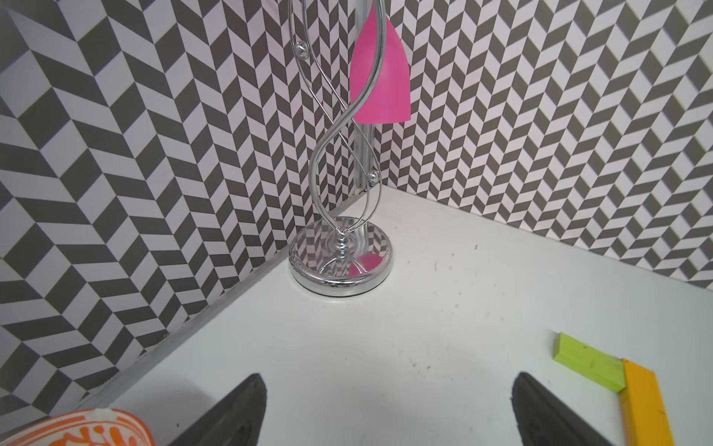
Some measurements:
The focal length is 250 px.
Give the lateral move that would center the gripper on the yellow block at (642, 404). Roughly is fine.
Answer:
right 25 cm
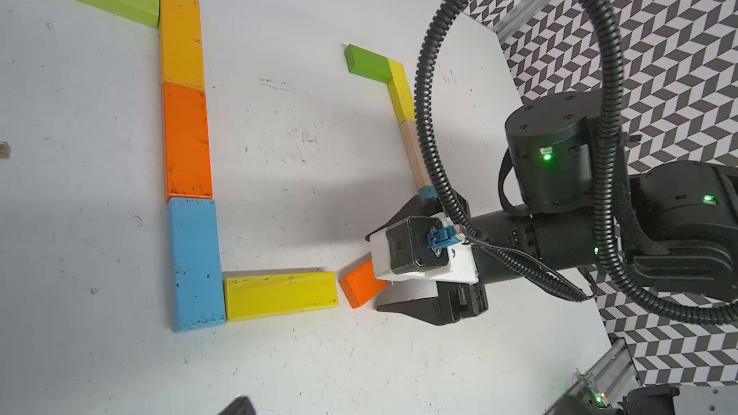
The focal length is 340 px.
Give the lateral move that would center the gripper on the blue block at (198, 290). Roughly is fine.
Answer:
left 13 cm
